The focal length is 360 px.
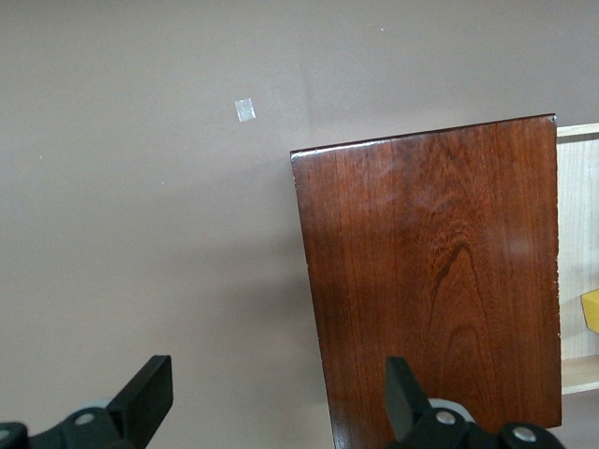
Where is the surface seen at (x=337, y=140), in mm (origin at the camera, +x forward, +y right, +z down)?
(546, 53, -132)

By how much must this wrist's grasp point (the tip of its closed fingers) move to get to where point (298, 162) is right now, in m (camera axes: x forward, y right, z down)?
(0.179, 0.006, -0.125)

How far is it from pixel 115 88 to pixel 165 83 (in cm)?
7.3

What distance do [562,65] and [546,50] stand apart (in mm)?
34

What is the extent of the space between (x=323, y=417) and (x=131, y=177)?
0.509m

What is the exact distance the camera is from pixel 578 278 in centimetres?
47.8

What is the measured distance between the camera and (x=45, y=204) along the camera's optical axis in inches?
21.77

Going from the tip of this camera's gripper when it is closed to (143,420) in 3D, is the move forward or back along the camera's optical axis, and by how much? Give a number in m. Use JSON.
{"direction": "back", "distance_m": 0.039}

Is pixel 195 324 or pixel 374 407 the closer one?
pixel 374 407

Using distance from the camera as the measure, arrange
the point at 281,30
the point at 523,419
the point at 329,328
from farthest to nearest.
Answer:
1. the point at 281,30
2. the point at 523,419
3. the point at 329,328

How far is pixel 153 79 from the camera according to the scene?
524 millimetres

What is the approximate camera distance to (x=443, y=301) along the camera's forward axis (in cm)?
37.2

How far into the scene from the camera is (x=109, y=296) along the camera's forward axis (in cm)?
58.1

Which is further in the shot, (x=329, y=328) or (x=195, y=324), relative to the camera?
(x=195, y=324)

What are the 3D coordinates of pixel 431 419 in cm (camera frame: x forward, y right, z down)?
(10.3, 3.7, 5.5)

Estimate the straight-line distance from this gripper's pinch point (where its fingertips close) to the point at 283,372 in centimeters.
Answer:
48.2

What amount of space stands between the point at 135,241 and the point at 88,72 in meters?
0.256

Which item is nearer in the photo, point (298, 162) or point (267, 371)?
point (298, 162)

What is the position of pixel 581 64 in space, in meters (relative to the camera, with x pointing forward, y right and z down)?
(0.534, 0.414, -0.244)

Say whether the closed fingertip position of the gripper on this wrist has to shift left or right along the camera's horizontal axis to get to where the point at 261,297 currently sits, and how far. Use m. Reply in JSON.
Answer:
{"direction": "left", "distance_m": 0.056}

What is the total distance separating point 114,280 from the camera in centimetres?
57.6

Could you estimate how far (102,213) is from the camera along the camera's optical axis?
0.557 m

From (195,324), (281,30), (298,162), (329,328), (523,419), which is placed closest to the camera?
(298,162)

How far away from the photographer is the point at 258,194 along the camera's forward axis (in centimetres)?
55.7

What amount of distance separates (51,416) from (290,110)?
64.8cm

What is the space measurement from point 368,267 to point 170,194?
13.43 inches

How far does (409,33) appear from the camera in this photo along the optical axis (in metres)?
0.522
